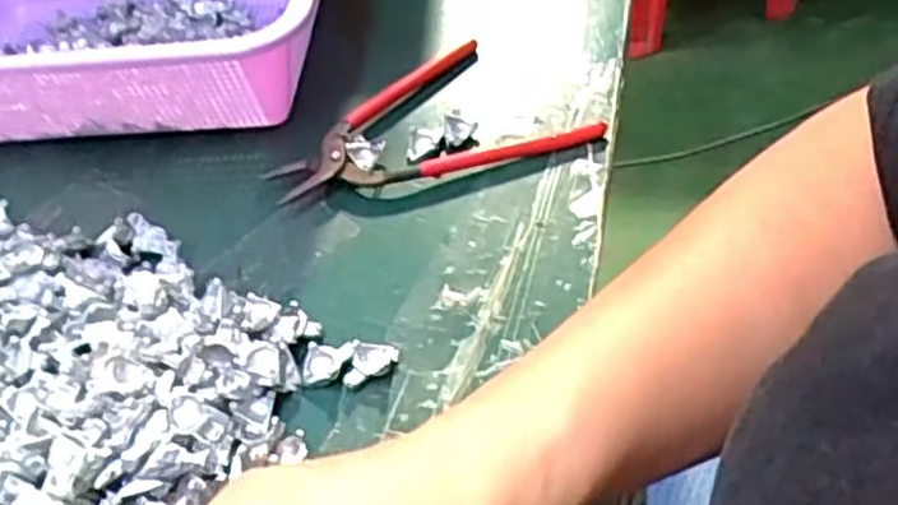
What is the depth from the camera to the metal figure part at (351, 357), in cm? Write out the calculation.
Opposite edges: (304, 358), (397, 362)
Actual size parallel to the image plane: about 3.9 cm
Size in pixels = sqrt((397 - 304)^2 + (362 - 358)^2) = 93 px
Focal length: about 870 px
Distance = focal length * actual size / size in pixels = 870 * 3.9 / 93 = 36.5 cm
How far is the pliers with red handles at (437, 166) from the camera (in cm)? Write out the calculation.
Opposite edges: (281, 199), (608, 129)
Actual size parallel to the image plane: about 17.1 cm
Size in pixels = sqrt((608 - 281)^2 + (199 - 129)^2) = 334 px
Distance = focal length * actual size / size in pixels = 870 * 17.1 / 334 = 44.5 cm
